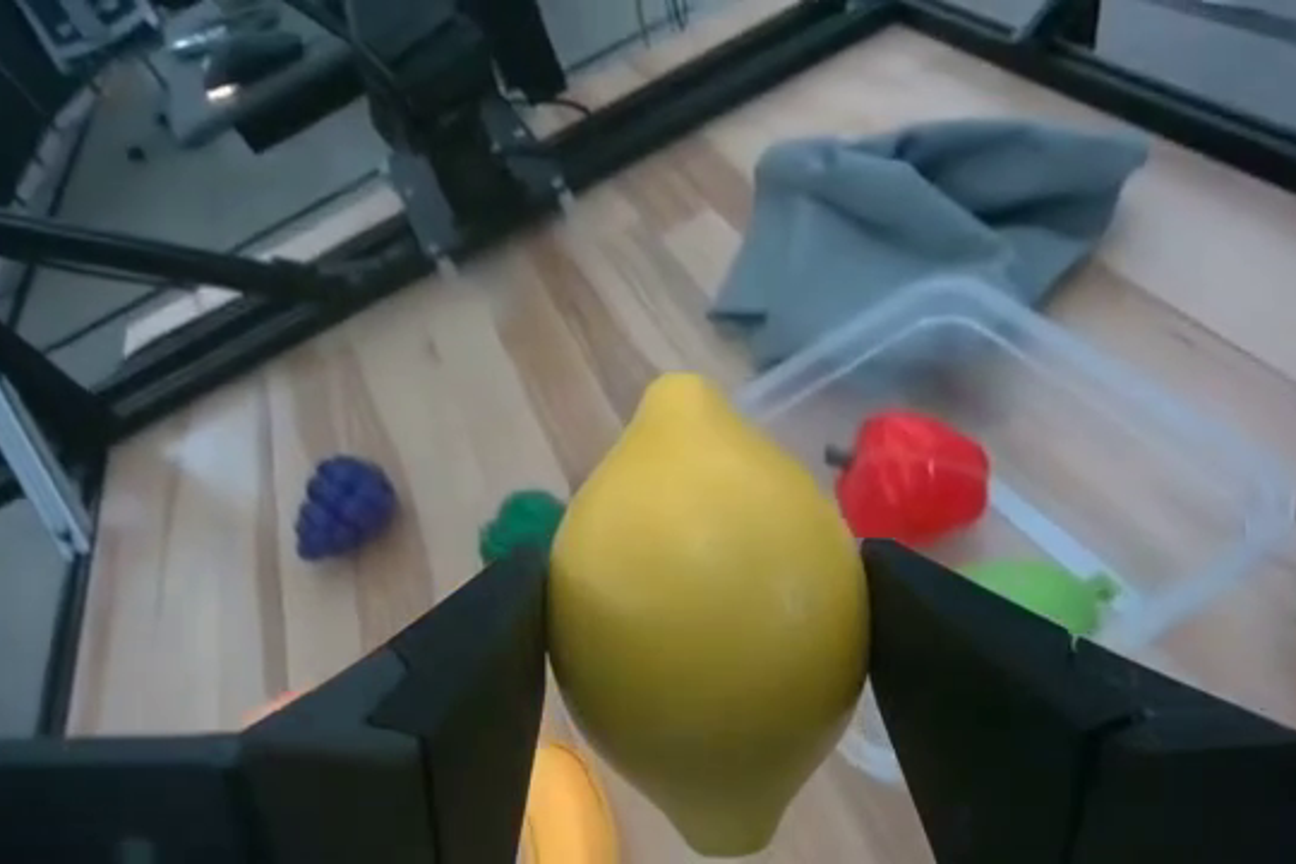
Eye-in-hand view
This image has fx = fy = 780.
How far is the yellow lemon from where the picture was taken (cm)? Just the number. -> 8.8
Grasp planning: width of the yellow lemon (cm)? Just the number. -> 4.3
